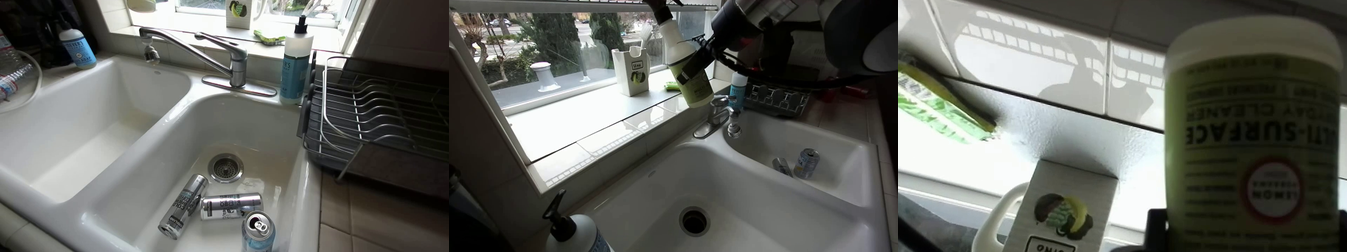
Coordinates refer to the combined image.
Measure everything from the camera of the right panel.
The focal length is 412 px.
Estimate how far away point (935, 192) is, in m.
0.693
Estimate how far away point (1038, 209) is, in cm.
51.2
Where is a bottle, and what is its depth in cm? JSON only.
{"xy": [1253, 122], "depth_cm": 13.0}
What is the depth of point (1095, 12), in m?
0.351
